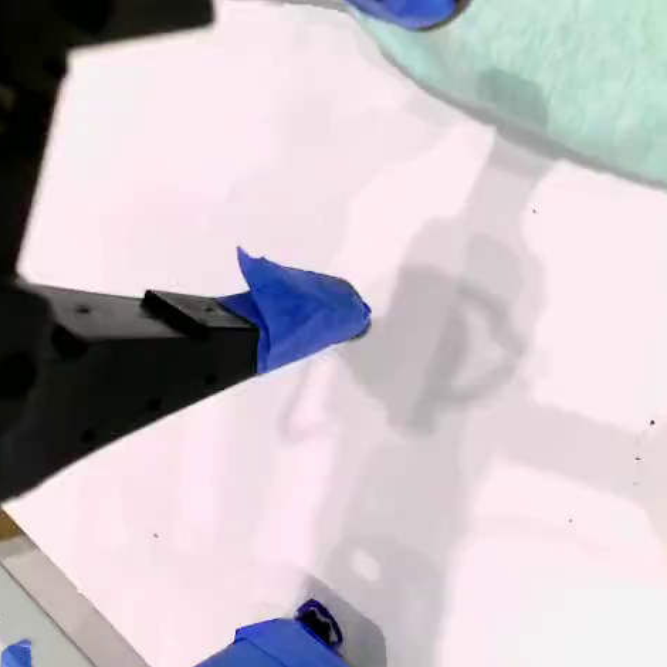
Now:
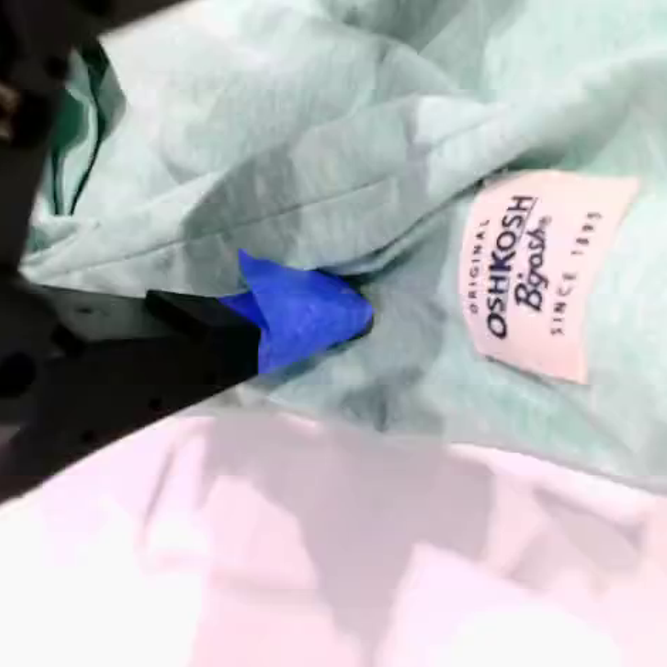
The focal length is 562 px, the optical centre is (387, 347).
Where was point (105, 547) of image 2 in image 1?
[321, 211]
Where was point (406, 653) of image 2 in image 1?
[652, 282]
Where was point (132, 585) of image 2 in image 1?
[349, 243]
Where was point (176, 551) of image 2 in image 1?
[401, 212]
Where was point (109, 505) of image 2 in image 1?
[329, 172]
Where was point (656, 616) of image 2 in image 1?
out of view
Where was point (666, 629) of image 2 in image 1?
out of view
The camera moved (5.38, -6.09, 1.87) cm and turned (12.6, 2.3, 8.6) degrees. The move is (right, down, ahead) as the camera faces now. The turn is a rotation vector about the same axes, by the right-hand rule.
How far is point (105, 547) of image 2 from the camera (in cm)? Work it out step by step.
Same point in image 1: (321, 211)
Lens distortion: small
Corrected for the turn = (321, 211) rotated by (-12.6, -2.3, -8.6) degrees = (290, 349)
Disparity in y = 349 − 547 = -198 px
Pixels from centre = 349 − 347 = 2 px
Depth = (focal length × move down − pixels from centre × move ahead) / disparity = (562 × (-6.09) − 2 × 1.87) / (-198) = (-3422.58 − 3.74) / (-198) = -3426.32 / (-198) = 17.3 cm
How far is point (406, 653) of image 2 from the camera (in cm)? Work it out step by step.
Same point in image 1: (652, 282)
Lens distortion: small
Corrected for the turn = (652, 282) rotated by (-12.6, -2.3, -8.6) degrees = (620, 369)
Disparity in y = 369 − 653 = -284 px
Pixels from centre = 369 − 347 = 22 px
Depth = (focal length × move down − pixels from centre × move ahead) / disparity = (562 × (-6.09) − 22 × 1.87) / (-284) = (-3422.58 − 41.14) / (-284) = -3463.72 / (-284) = 12.2 cm
